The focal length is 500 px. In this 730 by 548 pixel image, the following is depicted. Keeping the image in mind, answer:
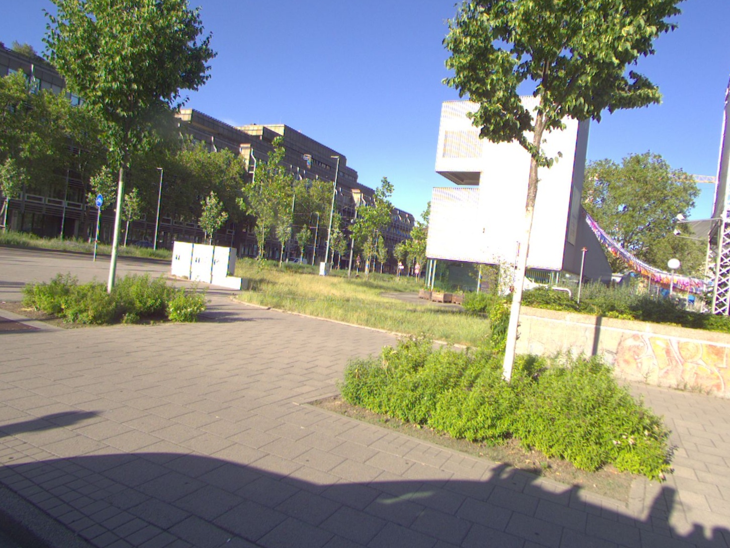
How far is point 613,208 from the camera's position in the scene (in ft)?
220

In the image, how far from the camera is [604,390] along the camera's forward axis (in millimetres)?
4235

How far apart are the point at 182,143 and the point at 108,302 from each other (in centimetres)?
325

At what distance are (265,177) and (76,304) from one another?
19669mm

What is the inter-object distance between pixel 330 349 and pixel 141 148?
4.96 metres

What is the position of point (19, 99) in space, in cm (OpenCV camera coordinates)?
(-3438, -1669, 5069)

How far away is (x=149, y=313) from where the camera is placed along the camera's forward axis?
865 centimetres

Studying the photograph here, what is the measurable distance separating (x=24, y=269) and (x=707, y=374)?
1841cm

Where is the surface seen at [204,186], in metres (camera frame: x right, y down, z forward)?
(-25.67, -13.53, 80.60)

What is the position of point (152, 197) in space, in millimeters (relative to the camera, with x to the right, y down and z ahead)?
(-27039, -9336, 64130)

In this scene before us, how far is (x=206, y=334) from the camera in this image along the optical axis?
25.8 ft

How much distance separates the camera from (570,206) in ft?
103

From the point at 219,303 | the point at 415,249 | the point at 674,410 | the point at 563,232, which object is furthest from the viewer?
the point at 415,249

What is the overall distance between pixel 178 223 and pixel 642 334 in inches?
2789

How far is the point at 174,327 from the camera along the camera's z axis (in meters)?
8.21

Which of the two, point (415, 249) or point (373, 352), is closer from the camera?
point (373, 352)

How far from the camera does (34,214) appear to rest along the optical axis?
67166 millimetres

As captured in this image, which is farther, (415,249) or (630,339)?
(415,249)

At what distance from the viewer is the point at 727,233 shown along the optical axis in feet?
47.9

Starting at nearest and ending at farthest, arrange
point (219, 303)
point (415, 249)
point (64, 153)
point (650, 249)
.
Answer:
1. point (219, 303)
2. point (415, 249)
3. point (64, 153)
4. point (650, 249)

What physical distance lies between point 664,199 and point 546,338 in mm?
70926

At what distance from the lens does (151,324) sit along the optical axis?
820cm

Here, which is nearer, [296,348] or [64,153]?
[296,348]
